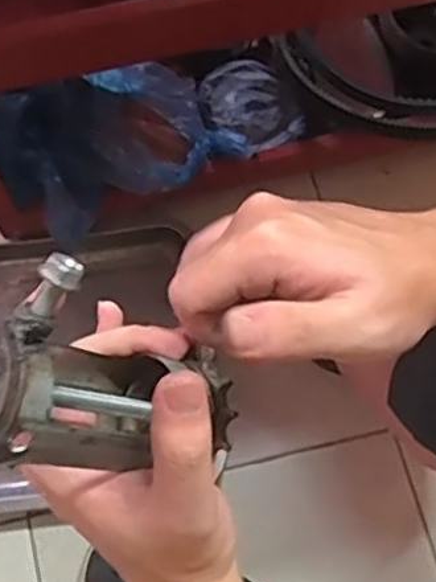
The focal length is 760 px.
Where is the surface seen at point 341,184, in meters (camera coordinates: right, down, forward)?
(0.144, -0.127, 0.915)

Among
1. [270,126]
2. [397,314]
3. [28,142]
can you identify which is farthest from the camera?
[270,126]

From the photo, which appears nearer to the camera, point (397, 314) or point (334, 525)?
point (397, 314)

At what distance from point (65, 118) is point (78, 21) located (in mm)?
238

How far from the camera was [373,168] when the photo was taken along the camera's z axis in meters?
0.917

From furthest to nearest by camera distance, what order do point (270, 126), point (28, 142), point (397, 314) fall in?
1. point (270, 126)
2. point (28, 142)
3. point (397, 314)

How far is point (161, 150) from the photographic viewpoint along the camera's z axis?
29.79 inches

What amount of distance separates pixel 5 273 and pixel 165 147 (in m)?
0.240

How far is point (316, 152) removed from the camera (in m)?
0.801

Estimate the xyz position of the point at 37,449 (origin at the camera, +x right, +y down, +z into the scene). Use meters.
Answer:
(-0.058, 0.050, 0.242)

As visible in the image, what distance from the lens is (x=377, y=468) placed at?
0.830m

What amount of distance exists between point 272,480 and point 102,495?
56.6cm

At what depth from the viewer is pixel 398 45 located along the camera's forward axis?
0.797 meters

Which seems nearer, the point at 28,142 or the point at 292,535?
the point at 28,142

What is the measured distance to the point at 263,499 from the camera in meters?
0.814

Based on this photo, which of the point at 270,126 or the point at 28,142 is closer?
the point at 28,142

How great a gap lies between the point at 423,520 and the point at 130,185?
454 mm

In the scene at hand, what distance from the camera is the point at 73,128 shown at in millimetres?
722

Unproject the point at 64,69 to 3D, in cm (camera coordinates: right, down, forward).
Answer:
(-10.7, -15.5, 51.5)

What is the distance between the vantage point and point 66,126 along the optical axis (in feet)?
2.362

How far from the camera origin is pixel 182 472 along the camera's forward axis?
9.83 inches

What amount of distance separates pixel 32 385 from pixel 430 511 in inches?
26.74

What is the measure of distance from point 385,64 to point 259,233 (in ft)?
1.970
